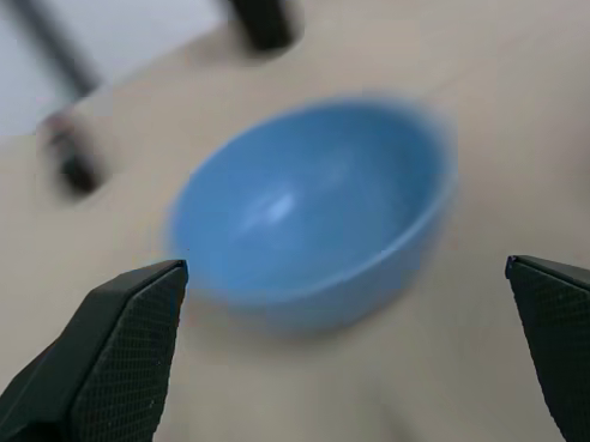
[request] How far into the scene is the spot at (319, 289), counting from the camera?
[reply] 179 mm.
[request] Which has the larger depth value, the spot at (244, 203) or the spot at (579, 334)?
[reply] The spot at (244, 203).
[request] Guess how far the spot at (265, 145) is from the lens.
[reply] 281 mm.
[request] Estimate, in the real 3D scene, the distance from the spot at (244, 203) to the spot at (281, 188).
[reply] 25 mm.
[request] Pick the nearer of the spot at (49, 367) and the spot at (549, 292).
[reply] The spot at (49, 367).
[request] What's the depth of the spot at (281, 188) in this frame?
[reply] 287 mm.
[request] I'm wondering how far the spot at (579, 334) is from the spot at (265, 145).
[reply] 225 mm.
